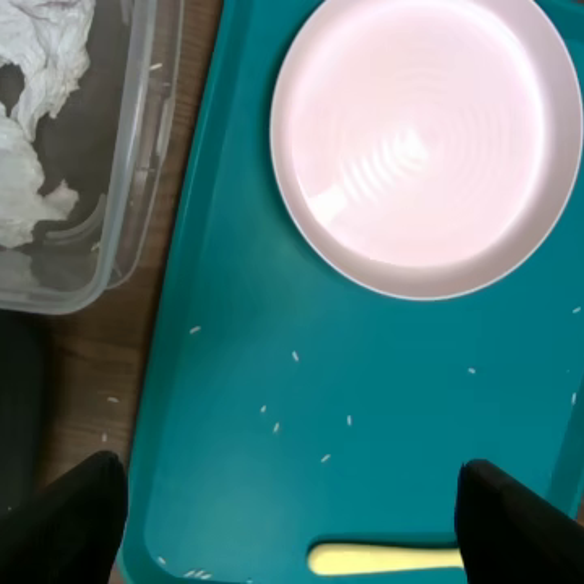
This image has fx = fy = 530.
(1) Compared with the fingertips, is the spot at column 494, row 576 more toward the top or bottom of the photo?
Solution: bottom
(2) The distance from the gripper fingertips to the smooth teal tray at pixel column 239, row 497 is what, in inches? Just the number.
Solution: 10.2
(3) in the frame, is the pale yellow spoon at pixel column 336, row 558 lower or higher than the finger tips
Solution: lower
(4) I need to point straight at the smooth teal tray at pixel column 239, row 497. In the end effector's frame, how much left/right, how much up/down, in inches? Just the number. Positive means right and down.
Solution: [-1.3, 7.5]
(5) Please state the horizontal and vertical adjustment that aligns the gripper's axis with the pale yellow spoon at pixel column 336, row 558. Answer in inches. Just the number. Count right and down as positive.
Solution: [1.1, 9.2]
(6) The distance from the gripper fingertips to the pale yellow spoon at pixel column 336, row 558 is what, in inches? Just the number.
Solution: 11.3
